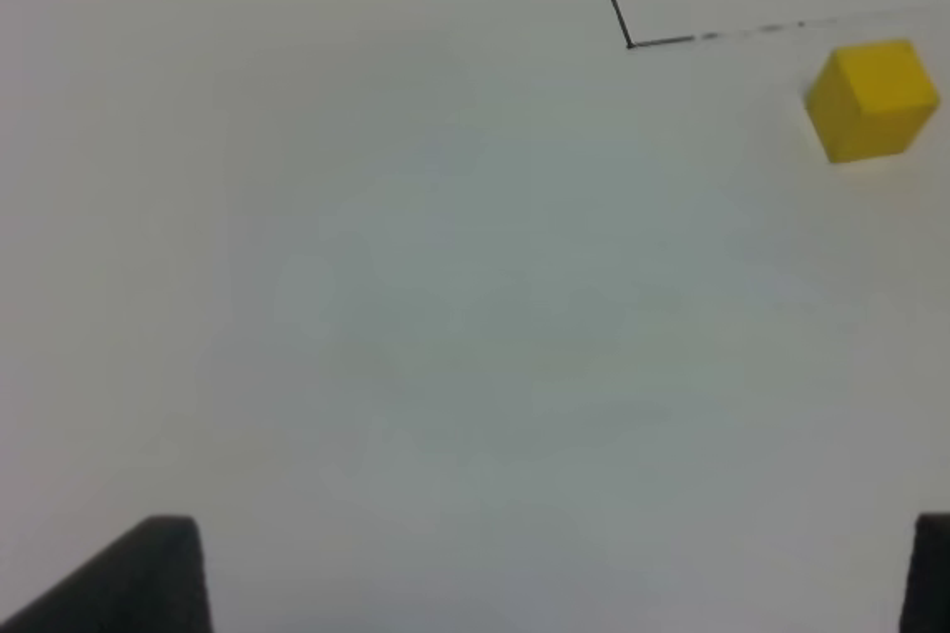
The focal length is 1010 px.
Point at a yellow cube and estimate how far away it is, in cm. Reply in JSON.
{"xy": [872, 97], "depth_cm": 45.8}
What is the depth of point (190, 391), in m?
0.403
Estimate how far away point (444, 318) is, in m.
0.427
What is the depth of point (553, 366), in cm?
42.1
